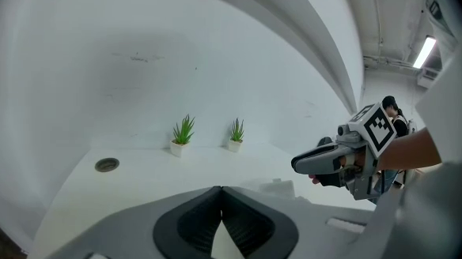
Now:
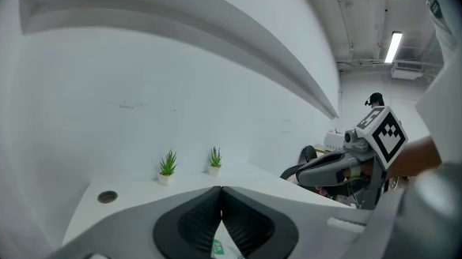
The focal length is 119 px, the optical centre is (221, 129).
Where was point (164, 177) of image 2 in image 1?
[177, 146]
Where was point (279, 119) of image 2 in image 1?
[305, 101]
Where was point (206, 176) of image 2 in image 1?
[224, 151]
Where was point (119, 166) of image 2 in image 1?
[125, 130]
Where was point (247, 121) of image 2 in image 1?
[274, 96]
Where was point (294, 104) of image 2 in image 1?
[321, 88]
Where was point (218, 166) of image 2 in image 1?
[240, 141]
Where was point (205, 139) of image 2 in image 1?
[227, 108]
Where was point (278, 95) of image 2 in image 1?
[307, 73]
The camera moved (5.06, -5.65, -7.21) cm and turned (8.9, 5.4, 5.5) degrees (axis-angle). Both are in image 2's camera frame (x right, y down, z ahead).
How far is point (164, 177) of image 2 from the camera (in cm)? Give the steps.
Same point in image 1: (177, 146)
Lens distortion: too large to triangulate
Depth by eye ≈ 40.2 cm
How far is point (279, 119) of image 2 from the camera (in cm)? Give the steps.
Same point in image 1: (305, 101)
Lens distortion: too large to triangulate
Depth by eye ≈ 89.7 cm
